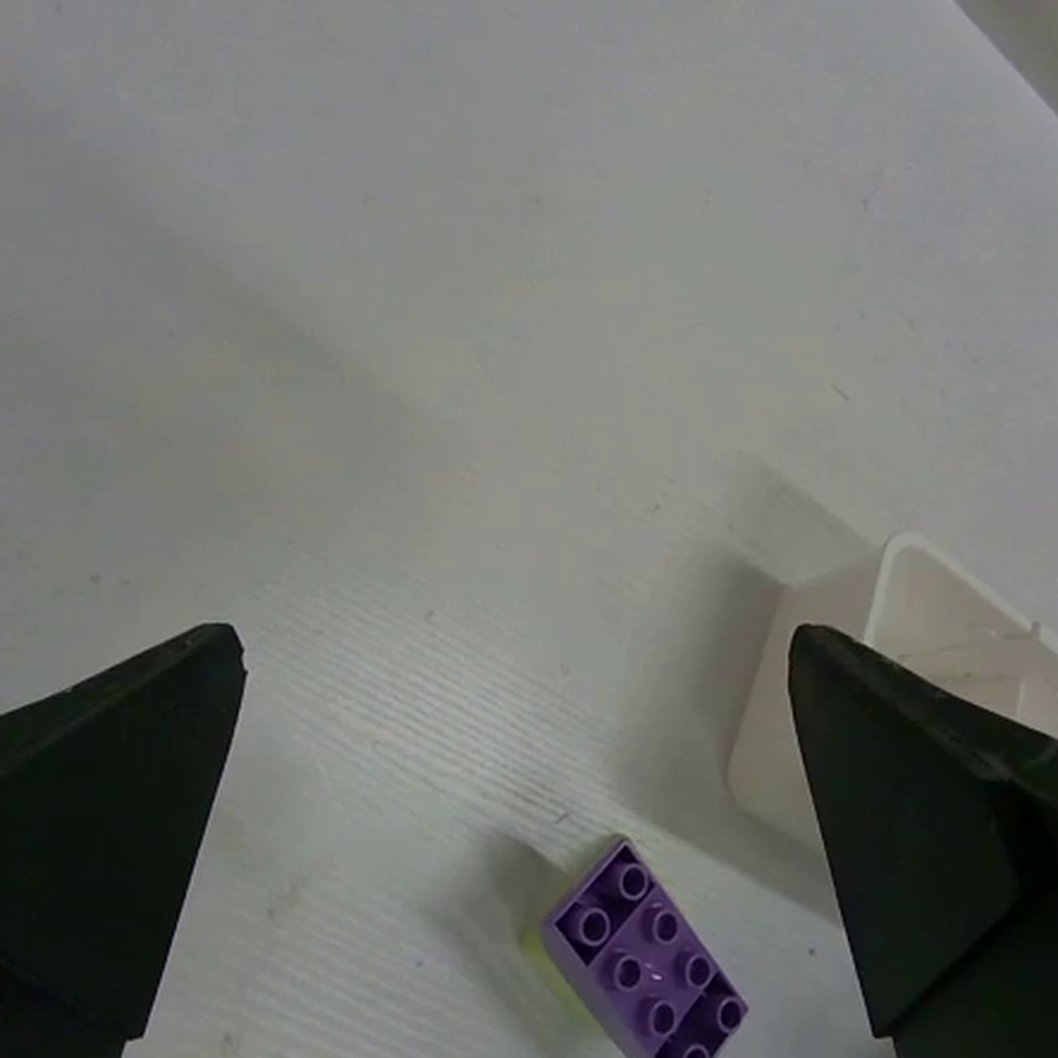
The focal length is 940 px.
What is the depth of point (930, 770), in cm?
9.7
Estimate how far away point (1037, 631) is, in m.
0.317
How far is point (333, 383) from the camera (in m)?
0.276
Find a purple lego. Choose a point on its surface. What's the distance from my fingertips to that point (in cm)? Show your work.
Where the fingertips would meet: pixel (527, 645), depth: about 14.9 cm
Purple lego: pixel (619, 937), depth: about 24.4 cm
Ahead = object depth - fingertip depth = 24.4 - 14.9 = 9.5 cm
Right of the fingertips: about 2.0 cm
Down from the fingertips: about 8.7 cm
Distance = sqrt(ahead^2 + right^2 + down^2) = sqrt(9.5^2 + 2.0^2 + 8.7^2) = 13.0 cm
